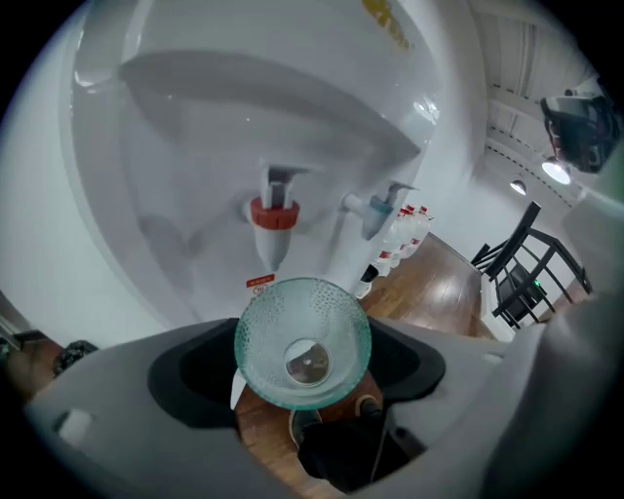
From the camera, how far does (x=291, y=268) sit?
20.4cm

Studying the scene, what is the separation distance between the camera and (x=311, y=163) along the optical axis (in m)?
0.132

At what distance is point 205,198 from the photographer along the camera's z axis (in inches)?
3.95

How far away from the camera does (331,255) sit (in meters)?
0.237

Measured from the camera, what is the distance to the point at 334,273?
275mm

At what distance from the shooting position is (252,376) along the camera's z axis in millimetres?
68

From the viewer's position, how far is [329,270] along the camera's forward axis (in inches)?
10.19

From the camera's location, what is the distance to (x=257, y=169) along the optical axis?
11.0cm

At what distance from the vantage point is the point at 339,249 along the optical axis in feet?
0.786
